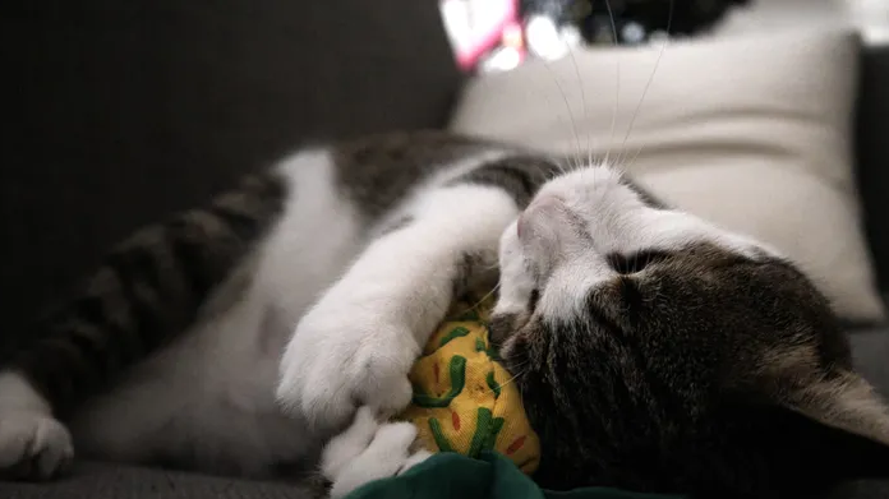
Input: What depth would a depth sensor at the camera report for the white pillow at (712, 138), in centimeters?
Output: 88.7
